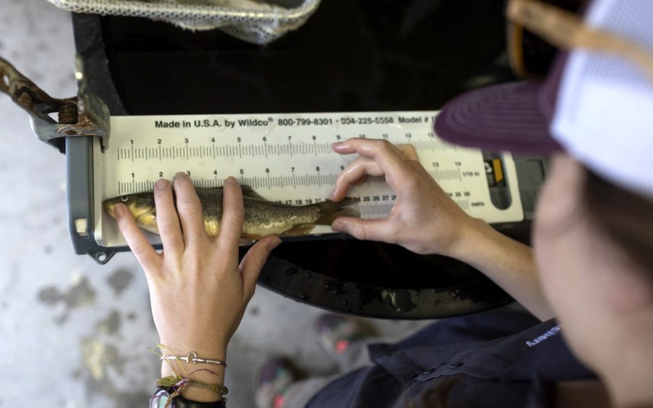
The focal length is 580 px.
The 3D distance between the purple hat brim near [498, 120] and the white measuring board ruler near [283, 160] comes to 10.4 inches.
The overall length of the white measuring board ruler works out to 16.9 inches.
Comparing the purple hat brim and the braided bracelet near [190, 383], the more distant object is the braided bracelet.
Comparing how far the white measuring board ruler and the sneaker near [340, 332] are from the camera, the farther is the sneaker.
